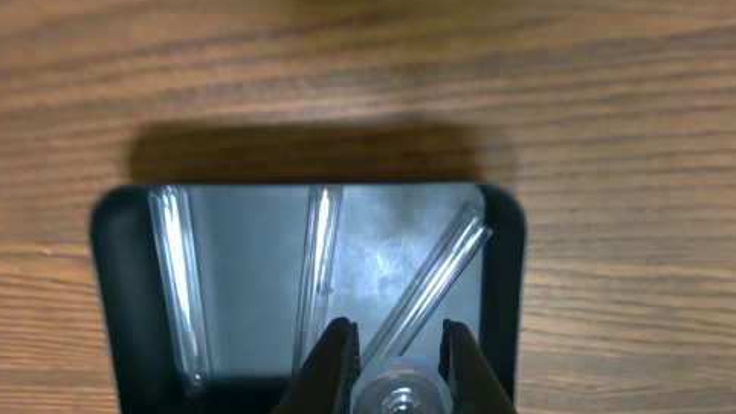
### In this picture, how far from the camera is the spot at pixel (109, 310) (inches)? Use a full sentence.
Seen from the camera, the spot at pixel (109, 310) lies at a depth of 8.8 inches.

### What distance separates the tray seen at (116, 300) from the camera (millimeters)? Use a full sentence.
The estimated depth of the tray seen at (116, 300) from the camera is 228 millimeters.

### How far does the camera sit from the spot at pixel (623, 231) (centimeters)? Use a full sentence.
Measured from the camera, the spot at pixel (623, 231) is 25.0 centimeters away.

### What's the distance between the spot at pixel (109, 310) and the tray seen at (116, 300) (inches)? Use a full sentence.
The spot at pixel (109, 310) and the tray seen at (116, 300) sit about 0.2 inches from each other.

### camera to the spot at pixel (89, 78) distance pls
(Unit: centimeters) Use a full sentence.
In this image, the depth of the spot at pixel (89, 78) is roughly 24.1 centimeters.

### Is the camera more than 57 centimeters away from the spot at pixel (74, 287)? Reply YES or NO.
NO

